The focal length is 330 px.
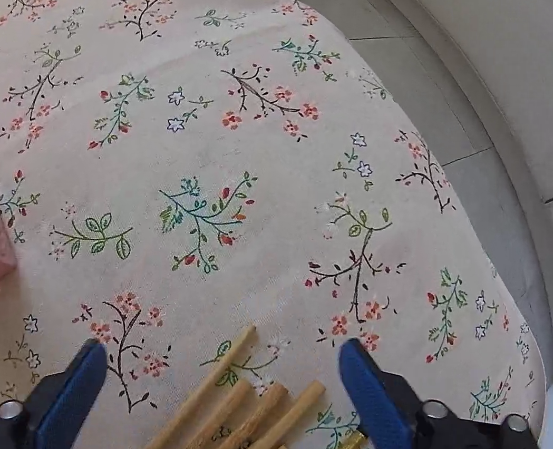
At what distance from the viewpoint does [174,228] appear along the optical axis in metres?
0.150

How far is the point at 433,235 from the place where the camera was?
0.179m

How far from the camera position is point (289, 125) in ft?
0.579

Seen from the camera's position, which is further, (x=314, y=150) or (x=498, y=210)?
(x=498, y=210)

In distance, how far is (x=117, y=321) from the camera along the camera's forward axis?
0.133 metres

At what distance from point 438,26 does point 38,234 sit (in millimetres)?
783

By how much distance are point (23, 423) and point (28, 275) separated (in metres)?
0.105

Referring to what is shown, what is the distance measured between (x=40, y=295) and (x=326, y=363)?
0.147 meters

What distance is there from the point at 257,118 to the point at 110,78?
93mm

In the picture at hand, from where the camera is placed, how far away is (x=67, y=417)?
6.2 cm

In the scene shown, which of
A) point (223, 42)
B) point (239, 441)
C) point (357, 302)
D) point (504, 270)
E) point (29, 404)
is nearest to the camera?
point (29, 404)

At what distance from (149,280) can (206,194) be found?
0.050 metres

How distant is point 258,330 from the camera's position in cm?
14.6

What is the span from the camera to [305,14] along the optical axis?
0.209 metres

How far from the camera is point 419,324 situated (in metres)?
0.164

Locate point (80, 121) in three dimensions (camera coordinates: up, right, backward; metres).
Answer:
(0.062, -0.107, -0.153)

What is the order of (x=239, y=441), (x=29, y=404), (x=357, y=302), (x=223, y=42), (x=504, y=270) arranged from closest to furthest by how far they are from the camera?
(x=29, y=404)
(x=239, y=441)
(x=357, y=302)
(x=223, y=42)
(x=504, y=270)

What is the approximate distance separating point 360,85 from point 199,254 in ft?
0.485

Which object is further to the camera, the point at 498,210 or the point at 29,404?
the point at 498,210

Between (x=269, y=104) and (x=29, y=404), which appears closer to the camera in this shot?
(x=29, y=404)

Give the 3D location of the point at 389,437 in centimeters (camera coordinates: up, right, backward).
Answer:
(-5.9, 3.5, -7.4)

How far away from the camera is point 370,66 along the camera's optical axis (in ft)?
1.841

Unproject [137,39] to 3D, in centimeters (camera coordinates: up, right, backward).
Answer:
(12.5, -8.5, -17.5)
